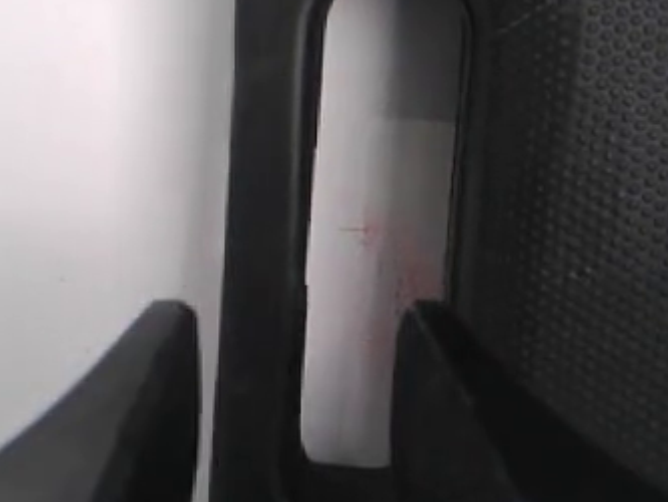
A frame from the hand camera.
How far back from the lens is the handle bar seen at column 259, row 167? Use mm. Roughly 159 mm from the viewpoint.
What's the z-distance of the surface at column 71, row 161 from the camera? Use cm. I'd say 19.9 cm.
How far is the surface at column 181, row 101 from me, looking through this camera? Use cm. Roughly 19.5 cm from the viewpoint.
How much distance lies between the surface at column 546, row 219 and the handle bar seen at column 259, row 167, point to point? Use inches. I get 1.8 in.
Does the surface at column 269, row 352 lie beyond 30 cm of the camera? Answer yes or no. No.
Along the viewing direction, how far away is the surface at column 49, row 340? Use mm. About 207 mm.
